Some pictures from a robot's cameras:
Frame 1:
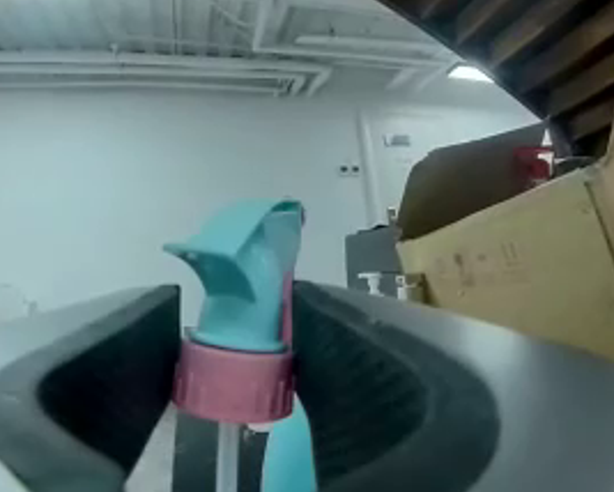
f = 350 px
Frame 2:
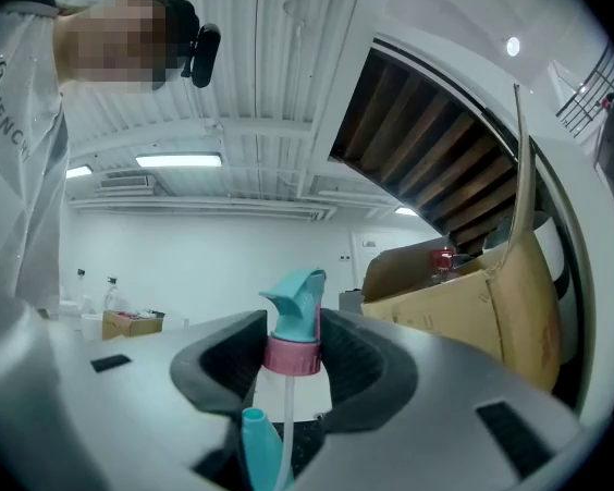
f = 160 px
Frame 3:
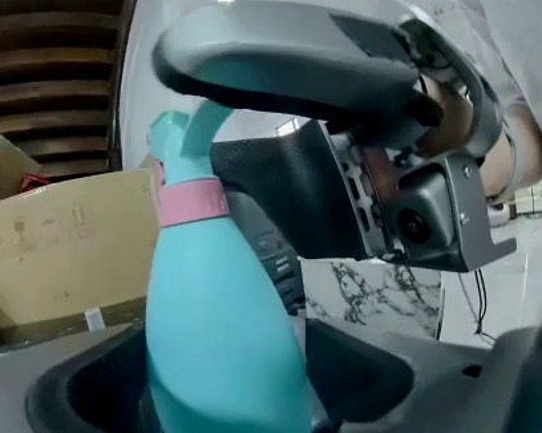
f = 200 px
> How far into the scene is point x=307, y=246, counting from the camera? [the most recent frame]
approx. 0.12 metres
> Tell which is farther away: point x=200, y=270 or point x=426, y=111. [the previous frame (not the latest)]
point x=200, y=270
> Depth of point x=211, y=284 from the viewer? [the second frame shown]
approx. 2.26 metres
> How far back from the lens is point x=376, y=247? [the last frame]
approx. 0.12 metres
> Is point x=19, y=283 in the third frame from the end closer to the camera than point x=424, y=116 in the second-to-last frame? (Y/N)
N
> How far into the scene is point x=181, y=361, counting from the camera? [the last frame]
approx. 0.05 metres
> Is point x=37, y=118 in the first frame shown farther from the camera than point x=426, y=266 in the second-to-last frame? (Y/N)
Y
